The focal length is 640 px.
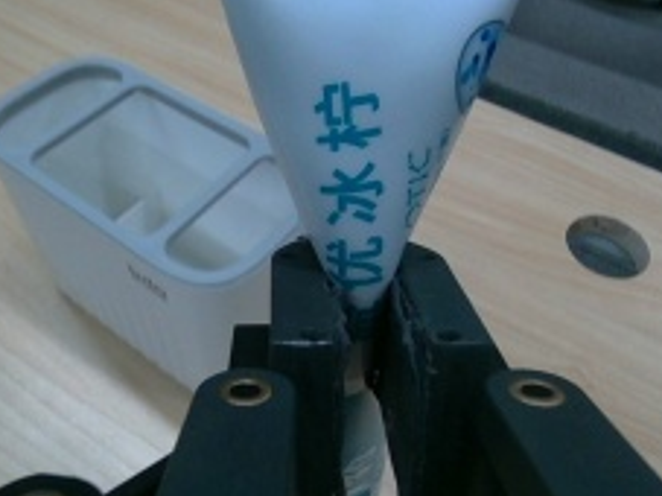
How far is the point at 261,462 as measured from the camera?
5.9 centimetres

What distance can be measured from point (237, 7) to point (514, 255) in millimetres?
338

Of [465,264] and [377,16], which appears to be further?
[465,264]

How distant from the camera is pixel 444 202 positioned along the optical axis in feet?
1.342

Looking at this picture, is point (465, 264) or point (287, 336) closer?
point (287, 336)

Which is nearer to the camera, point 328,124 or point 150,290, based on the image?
point 328,124

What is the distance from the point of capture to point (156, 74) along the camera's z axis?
47.3cm

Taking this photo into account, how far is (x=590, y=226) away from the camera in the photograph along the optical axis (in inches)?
15.92

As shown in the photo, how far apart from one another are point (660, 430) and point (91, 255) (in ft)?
0.933

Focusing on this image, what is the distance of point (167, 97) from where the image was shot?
0.286 meters

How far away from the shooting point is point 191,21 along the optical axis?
51.8 centimetres

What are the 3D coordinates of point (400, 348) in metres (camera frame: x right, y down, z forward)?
(0.009, 0.013, 0.086)

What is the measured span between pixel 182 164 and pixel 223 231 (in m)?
0.045

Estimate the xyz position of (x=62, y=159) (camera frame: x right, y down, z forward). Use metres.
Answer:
(-0.120, -0.040, 0.277)

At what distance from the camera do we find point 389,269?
91 mm

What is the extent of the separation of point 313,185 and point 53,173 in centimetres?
23.2

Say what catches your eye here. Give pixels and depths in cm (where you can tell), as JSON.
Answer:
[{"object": "white tube", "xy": [380, 91], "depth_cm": 7.3}, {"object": "holder", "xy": [132, 211]}]

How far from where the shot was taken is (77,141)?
0.280 m
